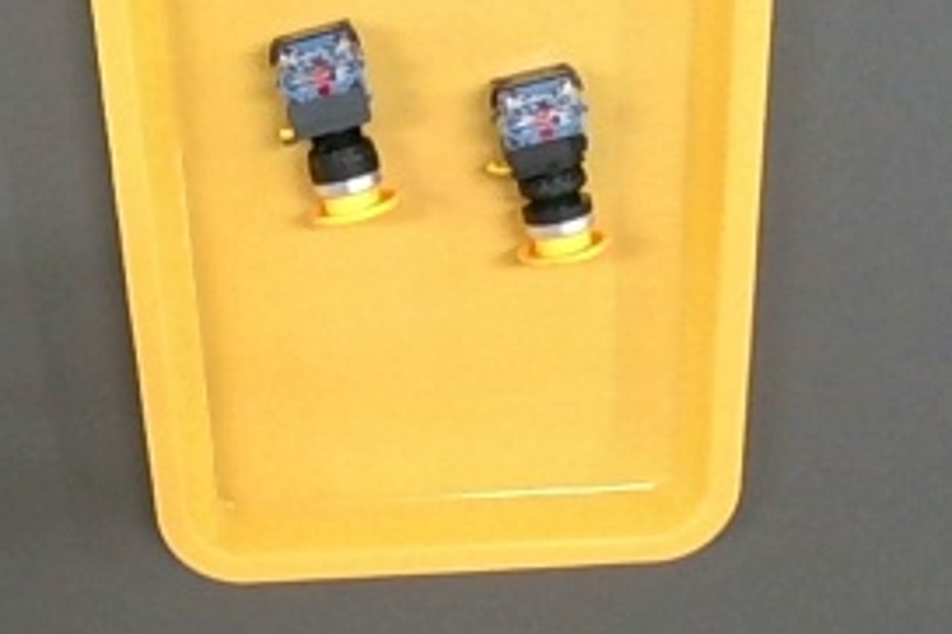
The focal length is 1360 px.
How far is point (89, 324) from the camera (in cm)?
61.6
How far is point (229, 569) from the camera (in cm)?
63.6
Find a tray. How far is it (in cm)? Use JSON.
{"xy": [435, 404], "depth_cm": 62.7}
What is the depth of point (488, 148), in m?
0.58
